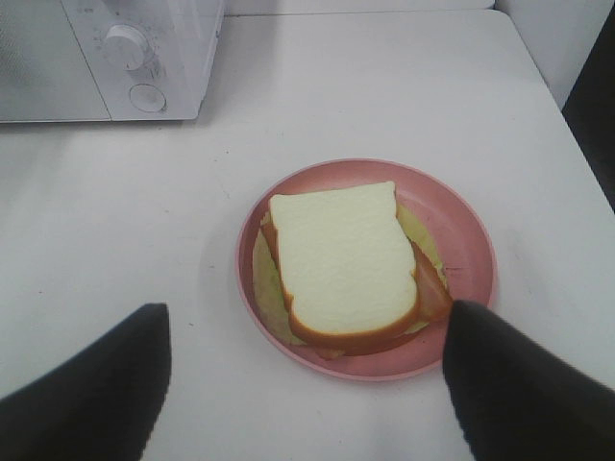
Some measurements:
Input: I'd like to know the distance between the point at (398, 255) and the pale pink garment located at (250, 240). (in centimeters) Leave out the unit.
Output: Not visible.
Input: please estimate depth for the sandwich located at (341, 262)
(in centimeters) Leave out the unit.
Output: 34.9
Input: Distance, the point at (358, 379) to the point at (568, 317) in centimeters? Leave out the unit.
Output: 17.8
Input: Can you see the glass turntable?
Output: No.
Input: What's the depth to the pink plate located at (460, 240) in centimeters? Leave out the unit.
Output: 40.6
